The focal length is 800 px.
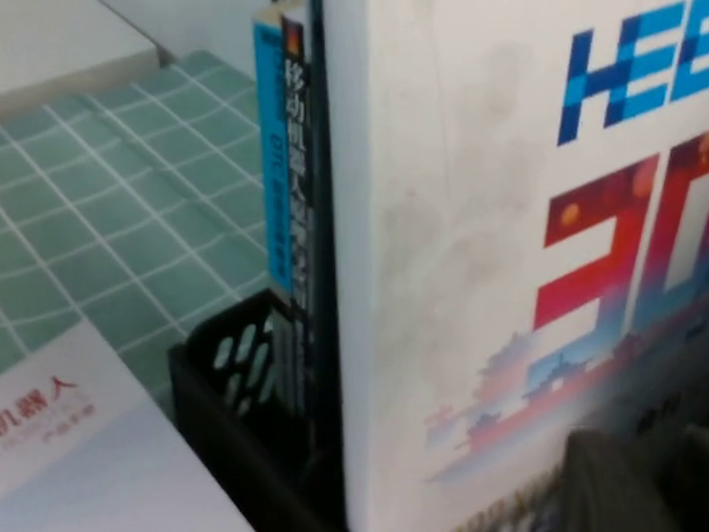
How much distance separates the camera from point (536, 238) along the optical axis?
23.4 cm

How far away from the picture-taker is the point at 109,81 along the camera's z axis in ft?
2.28

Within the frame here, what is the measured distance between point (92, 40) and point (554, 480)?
567mm

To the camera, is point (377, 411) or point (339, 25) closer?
point (339, 25)

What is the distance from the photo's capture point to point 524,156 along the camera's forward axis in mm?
209

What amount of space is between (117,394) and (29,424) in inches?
1.54

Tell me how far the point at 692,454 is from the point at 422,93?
94 mm

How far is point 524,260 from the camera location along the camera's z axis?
0.775ft

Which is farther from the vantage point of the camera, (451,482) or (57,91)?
(57,91)

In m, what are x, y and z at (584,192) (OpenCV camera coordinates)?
(0.066, -0.021, 0.234)

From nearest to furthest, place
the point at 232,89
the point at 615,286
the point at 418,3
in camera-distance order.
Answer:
the point at 418,3 → the point at 615,286 → the point at 232,89

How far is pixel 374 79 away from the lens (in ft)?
0.54

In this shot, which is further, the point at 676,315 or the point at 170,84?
the point at 170,84

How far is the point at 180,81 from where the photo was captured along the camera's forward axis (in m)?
0.67

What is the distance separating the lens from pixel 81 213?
0.54 m

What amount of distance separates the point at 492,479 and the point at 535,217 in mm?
123

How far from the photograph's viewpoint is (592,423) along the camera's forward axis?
0.33 metres

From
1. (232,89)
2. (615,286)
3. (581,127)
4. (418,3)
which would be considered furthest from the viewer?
(232,89)

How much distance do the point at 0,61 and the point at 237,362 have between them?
439mm

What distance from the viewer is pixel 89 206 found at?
0.55 m

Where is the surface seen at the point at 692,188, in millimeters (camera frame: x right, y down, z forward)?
(110, -25, 268)

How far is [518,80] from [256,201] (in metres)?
0.39

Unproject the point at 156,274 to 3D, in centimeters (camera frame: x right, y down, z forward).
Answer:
(-12.5, 0.5, 50.2)
